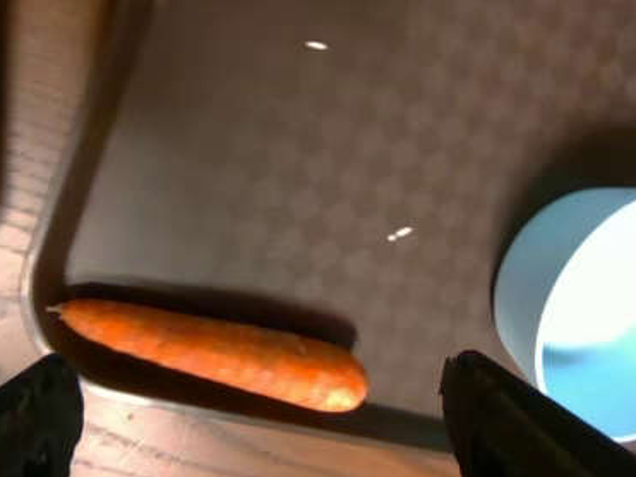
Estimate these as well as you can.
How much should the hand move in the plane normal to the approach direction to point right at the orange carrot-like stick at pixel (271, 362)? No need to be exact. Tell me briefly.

The gripper should go 6 mm right and 91 mm down.

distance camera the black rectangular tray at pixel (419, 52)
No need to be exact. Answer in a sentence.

The camera sees the black rectangular tray at pixel (419, 52) at a depth of 234 mm.

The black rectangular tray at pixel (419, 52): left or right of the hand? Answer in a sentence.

In the photo, the black rectangular tray at pixel (419, 52) is found to the right of the gripper.

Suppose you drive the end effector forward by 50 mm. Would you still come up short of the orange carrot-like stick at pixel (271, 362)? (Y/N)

Y

